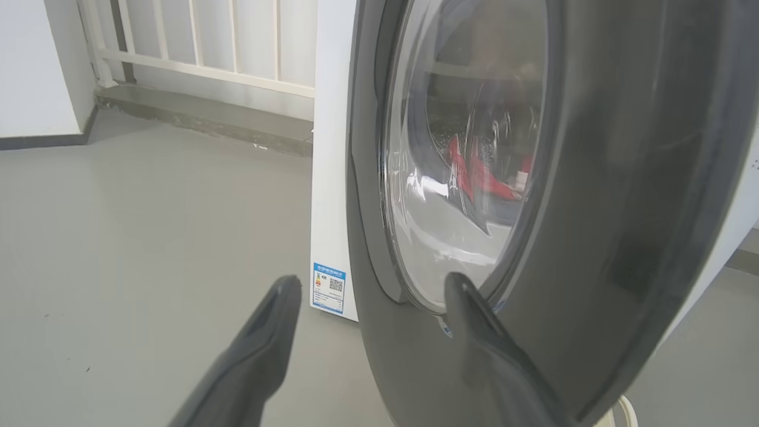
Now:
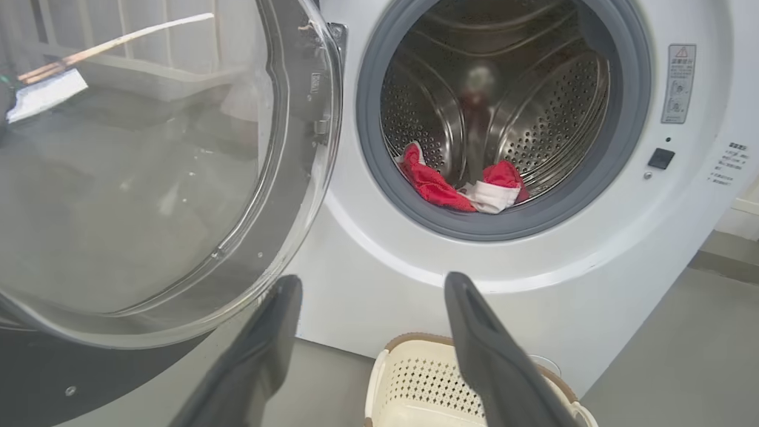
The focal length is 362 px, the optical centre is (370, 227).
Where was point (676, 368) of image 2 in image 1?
[732, 372]
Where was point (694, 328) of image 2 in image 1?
[755, 333]
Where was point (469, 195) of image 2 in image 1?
[511, 185]
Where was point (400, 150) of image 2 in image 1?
[445, 144]
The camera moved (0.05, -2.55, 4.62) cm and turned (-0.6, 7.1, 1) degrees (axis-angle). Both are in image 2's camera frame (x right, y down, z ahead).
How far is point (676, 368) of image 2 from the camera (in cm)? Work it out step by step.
Same point in image 1: (732, 372)
Lens distortion: too large to triangulate
Estimated depth ≈ 77.9 cm
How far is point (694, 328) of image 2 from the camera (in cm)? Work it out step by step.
Same point in image 1: (755, 333)
Lens distortion: too large to triangulate
Estimated depth ≈ 91.2 cm
